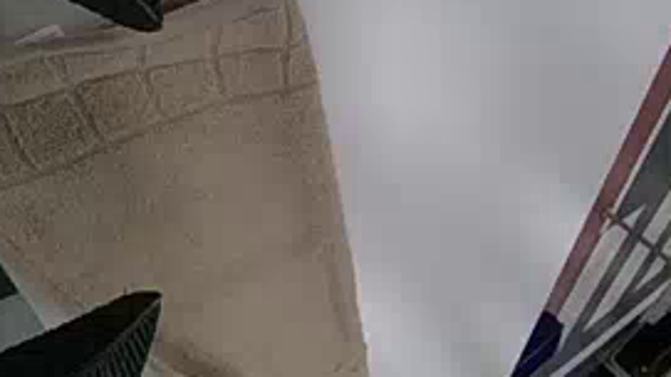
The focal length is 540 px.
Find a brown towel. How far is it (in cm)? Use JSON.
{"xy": [129, 152], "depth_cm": 25.0}
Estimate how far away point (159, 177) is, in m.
0.268
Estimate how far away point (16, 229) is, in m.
0.237
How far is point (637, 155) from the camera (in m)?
3.324
